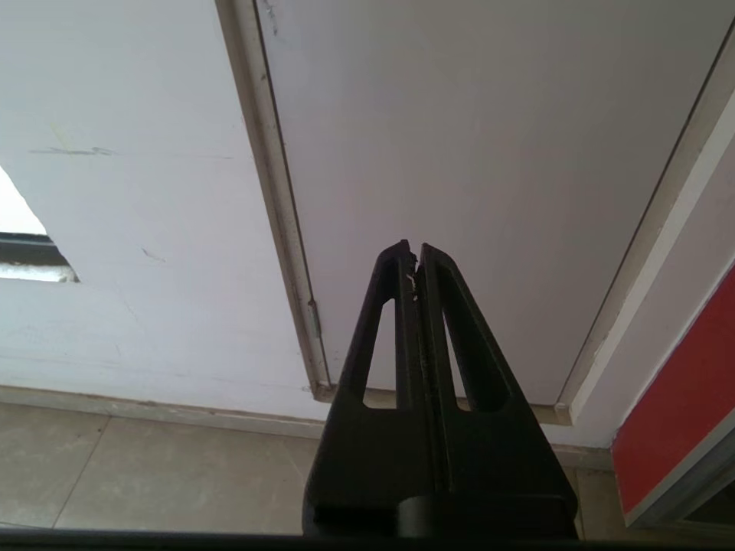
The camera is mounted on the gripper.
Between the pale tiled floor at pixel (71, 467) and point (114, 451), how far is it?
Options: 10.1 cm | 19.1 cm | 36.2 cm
10.1 cm
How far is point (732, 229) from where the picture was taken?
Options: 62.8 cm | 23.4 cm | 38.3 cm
62.8 cm
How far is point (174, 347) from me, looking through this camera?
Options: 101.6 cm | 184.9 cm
101.6 cm
